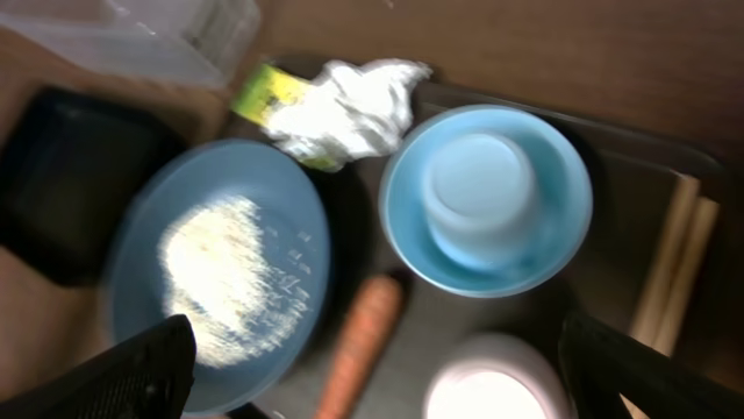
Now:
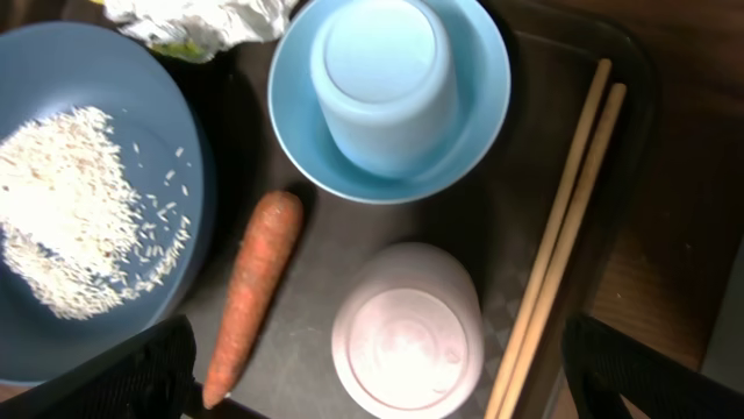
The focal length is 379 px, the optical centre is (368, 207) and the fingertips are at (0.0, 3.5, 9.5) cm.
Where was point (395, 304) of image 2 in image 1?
[481, 385]
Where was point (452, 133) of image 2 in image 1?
[541, 232]
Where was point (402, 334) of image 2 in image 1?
[485, 412]
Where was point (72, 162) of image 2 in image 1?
[229, 240]
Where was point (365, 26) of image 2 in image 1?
[465, 158]
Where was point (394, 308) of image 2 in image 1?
[480, 388]
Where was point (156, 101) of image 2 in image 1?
[296, 199]
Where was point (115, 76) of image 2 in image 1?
[269, 179]
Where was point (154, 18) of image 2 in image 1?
[304, 140]
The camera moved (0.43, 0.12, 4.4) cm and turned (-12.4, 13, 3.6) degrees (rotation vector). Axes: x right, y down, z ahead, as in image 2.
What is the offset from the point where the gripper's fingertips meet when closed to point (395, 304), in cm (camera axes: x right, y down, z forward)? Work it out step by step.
In image 1: (481, 385)
Lens distortion: small
Corrected for the turn = (481, 385) rotated by (12.4, -13, -3.6) degrees = (394, 284)
Shift in y = 284 - 304 = -20 px
Pixels from centre = 284 - 207 = 77 px
Depth = (focal length × move down - pixels from centre × move ahead) / shift = (379 × 0.12 - 77 × 4.4) / (-20) = (45.48 - 338.8) / (-20) = -293.32 / (-20) = 14.7 cm
Right of the camera = (x - centre x) × depth / focal length = (395 - 368) × 14.7 / 379 = 1.0 cm
Down from the camera = (y - centre y) × depth / focal length = (304 - 207) × 14.7 / 379 = 3.8 cm
Offset = (right, down, depth) - fingertips = (1.0, 3.8, 14.7) - (0.0, 3.5, 9.5) = (1.0, 0.3, 5.2) cm
Between the fingers? no
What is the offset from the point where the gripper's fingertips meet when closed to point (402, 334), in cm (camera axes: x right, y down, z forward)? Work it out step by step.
In image 1: (485, 412)
Lens distortion: small
Corrected for the turn = (485, 412) rotated by (12.4, -13, -3.6) degrees = (398, 305)
Shift in y = 305 - 334 = -29 px
Pixels from centre = 305 - 207 = 98 px
Depth = (focal length × move down - pixels from centre × move ahead) / shift = (379 × 0.12 - 98 × 4.4) / (-29) = (45.48 - 431.2) / (-29) = -385.72 / (-29) = 13.3 cm
Right of the camera = (x - centre x) × depth / focal length = (402 - 368) × 13.3 / 379 = 1.2 cm
Down from the camera = (y - centre y) × depth / focal length = (334 - 207) × 13.3 / 379 = 4.5 cm
Offset = (right, down, depth) - fingertips = (1.2, 4.5, 13.3) - (0.0, 3.5, 9.5) = (1.2, 1.0, 3.8) cm
Between the fingers? no
